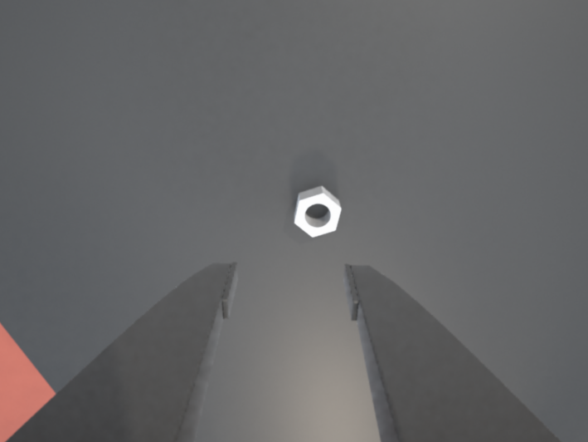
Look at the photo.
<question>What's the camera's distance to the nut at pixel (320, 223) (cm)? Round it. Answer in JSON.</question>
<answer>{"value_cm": 25}</answer>
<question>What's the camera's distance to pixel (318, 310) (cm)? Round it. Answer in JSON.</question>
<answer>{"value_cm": 29}</answer>
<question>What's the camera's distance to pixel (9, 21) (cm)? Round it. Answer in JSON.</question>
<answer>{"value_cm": 21}</answer>
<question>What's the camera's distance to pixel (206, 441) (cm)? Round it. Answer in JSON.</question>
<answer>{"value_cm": 35}</answer>
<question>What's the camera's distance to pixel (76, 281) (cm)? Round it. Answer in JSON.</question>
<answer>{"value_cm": 28}</answer>
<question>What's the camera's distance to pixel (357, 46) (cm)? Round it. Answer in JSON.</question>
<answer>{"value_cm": 21}</answer>
